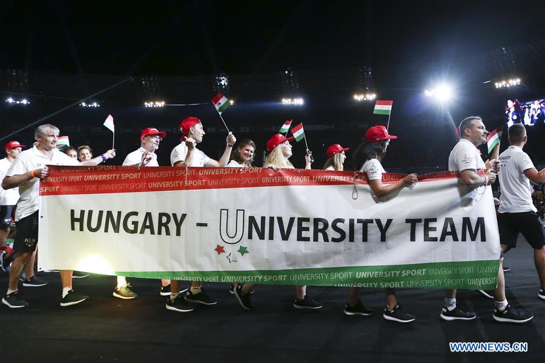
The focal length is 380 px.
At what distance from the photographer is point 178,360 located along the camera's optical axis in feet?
8.09

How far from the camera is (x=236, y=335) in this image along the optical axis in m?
2.92

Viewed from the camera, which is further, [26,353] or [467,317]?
[467,317]

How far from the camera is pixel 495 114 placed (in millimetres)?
21734

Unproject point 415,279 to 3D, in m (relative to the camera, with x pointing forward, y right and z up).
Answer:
(3.07, 1.17, -0.80)

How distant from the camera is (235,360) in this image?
246 cm

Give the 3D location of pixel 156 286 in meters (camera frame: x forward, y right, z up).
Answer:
(4.65, -1.43, -1.30)

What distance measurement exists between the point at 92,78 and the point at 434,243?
20.8 m

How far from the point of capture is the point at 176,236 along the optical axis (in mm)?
3363

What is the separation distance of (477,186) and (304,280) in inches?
63.0

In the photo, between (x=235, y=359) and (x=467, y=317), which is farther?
(x=467, y=317)

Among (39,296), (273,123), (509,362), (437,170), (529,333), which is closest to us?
(509,362)

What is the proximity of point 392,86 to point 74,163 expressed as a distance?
18373 millimetres

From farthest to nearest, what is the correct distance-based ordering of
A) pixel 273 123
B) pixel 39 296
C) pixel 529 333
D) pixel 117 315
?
pixel 273 123, pixel 39 296, pixel 117 315, pixel 529 333

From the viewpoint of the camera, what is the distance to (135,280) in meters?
4.98

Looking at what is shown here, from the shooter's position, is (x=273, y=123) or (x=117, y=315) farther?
(x=273, y=123)

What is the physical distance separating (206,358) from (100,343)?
88 cm

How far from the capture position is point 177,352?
2.60m

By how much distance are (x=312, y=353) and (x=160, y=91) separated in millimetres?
20561

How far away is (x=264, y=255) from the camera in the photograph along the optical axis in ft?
10.6

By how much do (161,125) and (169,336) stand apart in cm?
2326

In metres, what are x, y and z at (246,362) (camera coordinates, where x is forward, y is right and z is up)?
(2.43, -0.17, -1.17)

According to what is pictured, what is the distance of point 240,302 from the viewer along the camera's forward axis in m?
3.60
